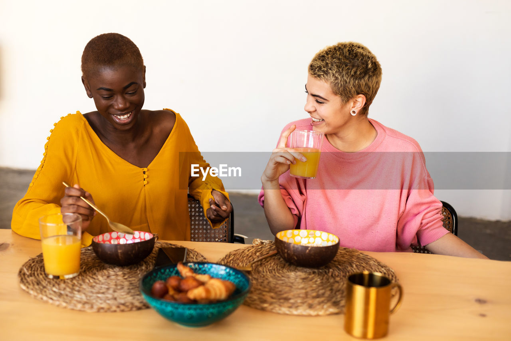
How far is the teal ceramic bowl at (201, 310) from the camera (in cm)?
82.3
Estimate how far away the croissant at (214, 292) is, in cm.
83.6
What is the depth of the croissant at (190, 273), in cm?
93.9
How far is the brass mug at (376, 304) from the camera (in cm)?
84.7
